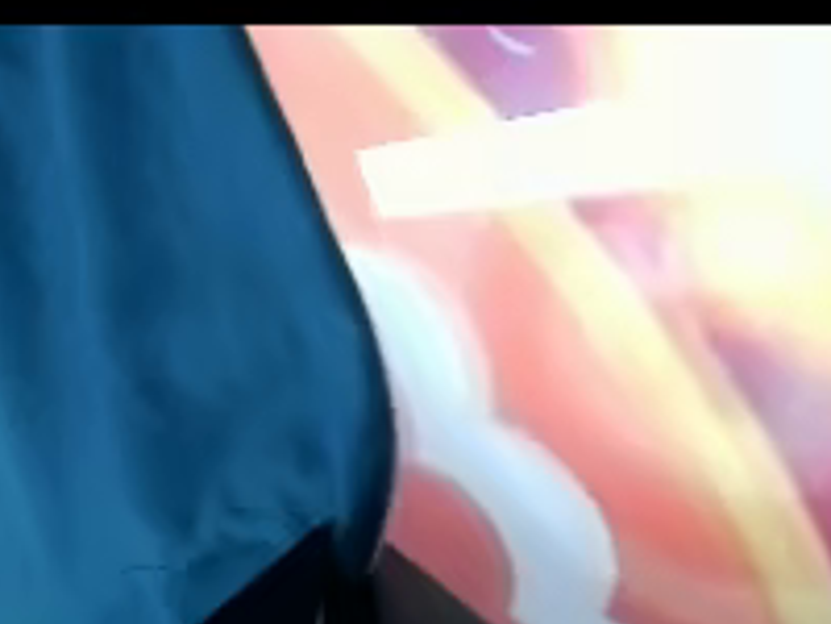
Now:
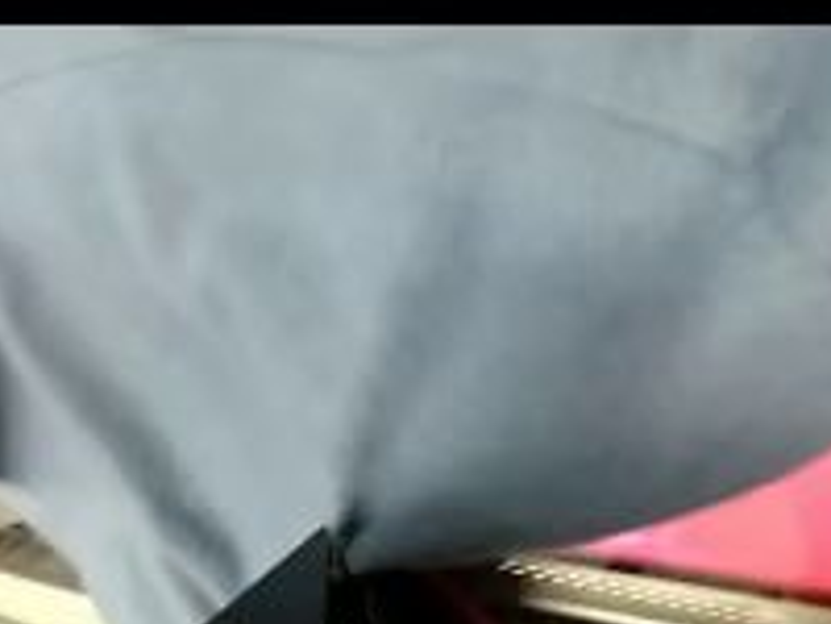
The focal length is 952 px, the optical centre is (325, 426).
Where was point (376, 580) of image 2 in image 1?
on the gripper
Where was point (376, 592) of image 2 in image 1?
on the gripper
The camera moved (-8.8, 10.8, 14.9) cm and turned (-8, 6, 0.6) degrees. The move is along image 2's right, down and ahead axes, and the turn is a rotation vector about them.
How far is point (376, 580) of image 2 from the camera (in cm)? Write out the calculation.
In image 1: it moves with the camera, so can't triangulate
Estimated depth ≈ 14.1 cm
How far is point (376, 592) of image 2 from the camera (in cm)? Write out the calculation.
In image 1: it moves with the camera, so can't triangulate
Estimated depth ≈ 13.6 cm
